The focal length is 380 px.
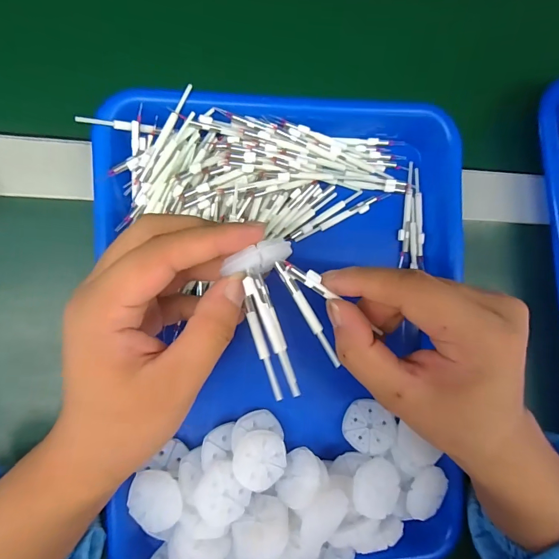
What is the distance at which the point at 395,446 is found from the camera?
10.57 inches

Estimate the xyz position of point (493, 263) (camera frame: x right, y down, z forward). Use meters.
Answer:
(0.194, -0.014, 0.346)

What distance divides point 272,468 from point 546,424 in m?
0.237

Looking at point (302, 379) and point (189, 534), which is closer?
point (189, 534)

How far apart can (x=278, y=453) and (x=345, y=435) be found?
0.173ft

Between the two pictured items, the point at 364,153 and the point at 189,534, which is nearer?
the point at 189,534

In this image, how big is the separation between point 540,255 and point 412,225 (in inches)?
4.70

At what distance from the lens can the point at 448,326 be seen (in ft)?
0.563

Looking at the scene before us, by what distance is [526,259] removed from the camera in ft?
1.068

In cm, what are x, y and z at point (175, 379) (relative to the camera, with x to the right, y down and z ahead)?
(-4.7, 4.5, 17.0)

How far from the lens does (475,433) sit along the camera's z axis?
18.9 cm

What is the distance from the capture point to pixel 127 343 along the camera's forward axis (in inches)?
6.78

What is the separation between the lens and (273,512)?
249mm

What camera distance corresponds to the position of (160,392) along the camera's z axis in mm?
171

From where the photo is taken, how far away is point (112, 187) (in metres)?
0.251

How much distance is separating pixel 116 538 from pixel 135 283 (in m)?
0.189

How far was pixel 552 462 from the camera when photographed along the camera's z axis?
229 millimetres

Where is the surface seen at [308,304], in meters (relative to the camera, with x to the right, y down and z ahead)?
(0.016, 0.014, 0.205)

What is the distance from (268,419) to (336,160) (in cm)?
19.2

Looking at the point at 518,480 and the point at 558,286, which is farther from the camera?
the point at 558,286

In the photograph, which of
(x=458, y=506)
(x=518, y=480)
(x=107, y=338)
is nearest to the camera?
(x=107, y=338)

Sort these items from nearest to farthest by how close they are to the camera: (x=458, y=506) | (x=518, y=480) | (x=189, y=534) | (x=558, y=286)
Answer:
(x=518, y=480) < (x=189, y=534) < (x=458, y=506) < (x=558, y=286)

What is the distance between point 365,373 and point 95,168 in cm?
20.5
